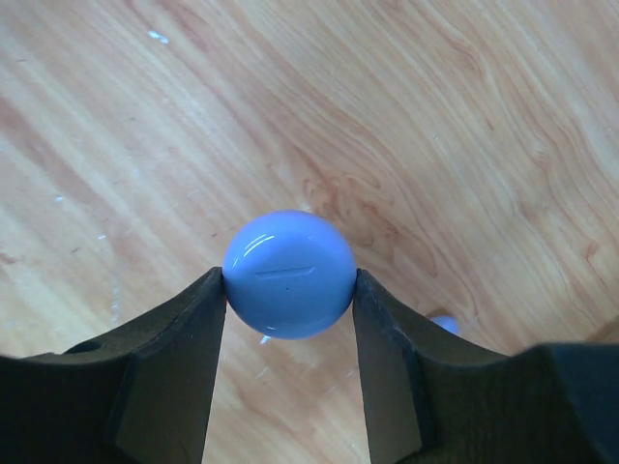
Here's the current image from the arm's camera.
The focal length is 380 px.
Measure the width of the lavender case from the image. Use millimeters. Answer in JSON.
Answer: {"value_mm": 47}
